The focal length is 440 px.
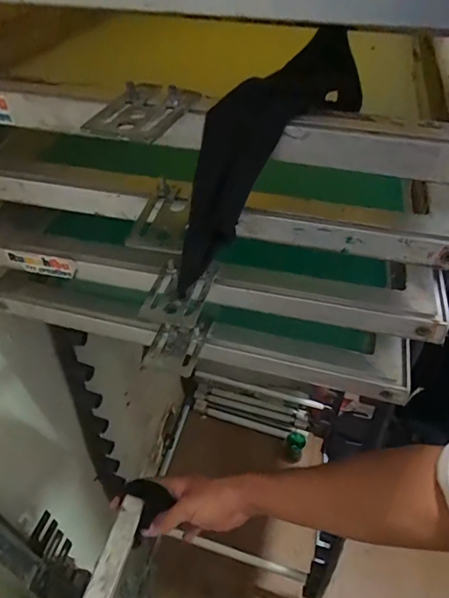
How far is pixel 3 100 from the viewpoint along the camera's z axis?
0.326 metres

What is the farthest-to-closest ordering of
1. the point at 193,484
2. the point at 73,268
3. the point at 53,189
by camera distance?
the point at 193,484
the point at 73,268
the point at 53,189

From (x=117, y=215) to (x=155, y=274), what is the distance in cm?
6.5

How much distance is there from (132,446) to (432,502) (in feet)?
3.752

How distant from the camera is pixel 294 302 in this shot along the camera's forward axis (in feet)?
1.312

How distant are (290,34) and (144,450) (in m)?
1.320

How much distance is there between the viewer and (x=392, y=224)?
34.2cm

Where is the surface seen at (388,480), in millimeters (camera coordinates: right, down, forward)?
(153, 169, 412)

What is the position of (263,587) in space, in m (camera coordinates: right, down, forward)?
(0.107, 0.782, 1.199)

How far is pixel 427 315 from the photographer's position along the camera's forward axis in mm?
382

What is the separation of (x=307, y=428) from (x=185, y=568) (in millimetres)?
600

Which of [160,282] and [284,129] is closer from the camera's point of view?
[284,129]

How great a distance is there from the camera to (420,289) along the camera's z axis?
40.6cm

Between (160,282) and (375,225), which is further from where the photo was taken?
(160,282)

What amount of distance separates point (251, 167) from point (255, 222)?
58 mm

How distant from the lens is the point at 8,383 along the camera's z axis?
0.635 m

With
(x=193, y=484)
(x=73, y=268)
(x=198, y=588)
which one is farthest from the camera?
(x=198, y=588)

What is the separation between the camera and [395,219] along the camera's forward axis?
0.345 meters

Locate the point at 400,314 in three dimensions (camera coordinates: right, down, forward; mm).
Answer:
(153, 13, 384)

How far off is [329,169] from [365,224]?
68 millimetres

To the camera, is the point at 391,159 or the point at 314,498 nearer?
the point at 391,159

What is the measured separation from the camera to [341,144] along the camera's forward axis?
284 millimetres

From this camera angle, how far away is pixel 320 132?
0.283 metres
